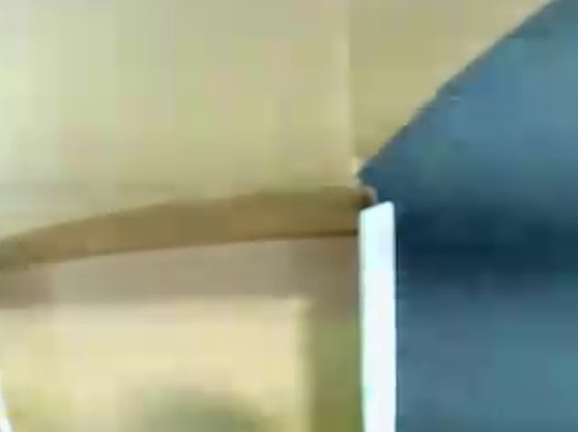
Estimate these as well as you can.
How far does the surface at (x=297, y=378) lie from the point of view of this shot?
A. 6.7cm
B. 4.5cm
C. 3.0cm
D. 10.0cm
D. 10.0cm

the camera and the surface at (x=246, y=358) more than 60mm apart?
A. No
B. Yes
B. Yes

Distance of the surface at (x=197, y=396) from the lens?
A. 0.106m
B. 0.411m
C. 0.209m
A. 0.106m

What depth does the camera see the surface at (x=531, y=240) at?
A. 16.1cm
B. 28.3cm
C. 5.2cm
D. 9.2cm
D. 9.2cm

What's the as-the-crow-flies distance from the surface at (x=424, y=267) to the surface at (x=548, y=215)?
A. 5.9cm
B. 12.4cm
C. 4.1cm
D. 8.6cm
C. 4.1cm

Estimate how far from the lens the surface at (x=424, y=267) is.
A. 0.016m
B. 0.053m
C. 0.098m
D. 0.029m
C. 0.098m

